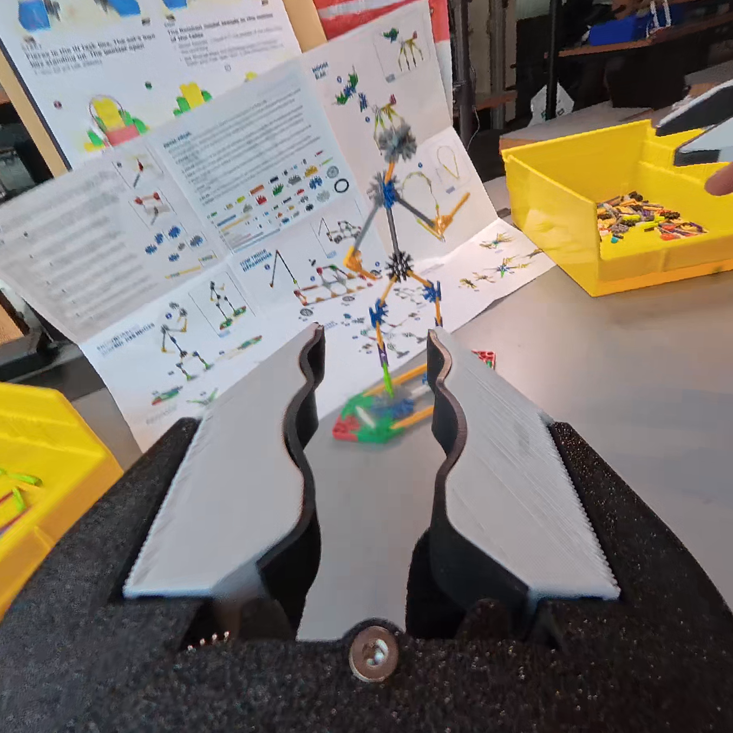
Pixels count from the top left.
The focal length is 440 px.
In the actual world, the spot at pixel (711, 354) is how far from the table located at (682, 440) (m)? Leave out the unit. 0.111
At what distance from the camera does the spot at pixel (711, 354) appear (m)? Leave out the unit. 0.355
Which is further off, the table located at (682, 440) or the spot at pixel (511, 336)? spot at pixel (511, 336)
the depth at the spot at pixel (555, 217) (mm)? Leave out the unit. 495
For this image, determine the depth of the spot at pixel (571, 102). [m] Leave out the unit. 2.978
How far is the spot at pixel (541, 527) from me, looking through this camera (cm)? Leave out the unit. 7.0
